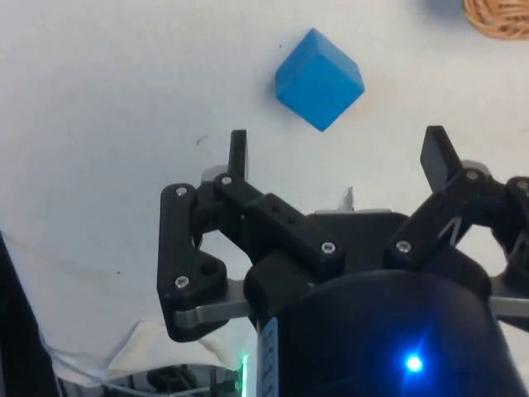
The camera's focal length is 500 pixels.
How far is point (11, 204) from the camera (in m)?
0.52
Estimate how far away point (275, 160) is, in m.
0.48
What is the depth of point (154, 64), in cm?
42.4
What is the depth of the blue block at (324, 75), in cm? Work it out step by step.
True size ≈ 6.2 cm
Edge pixels: (294, 111), (343, 53)
Size in pixels = √((343 − 294)² + (111 − 53)²) = 76 px
Depth = focal length × true size ÷ size in pixels = 500 × 6.2 ÷ 76 = 40.8 cm
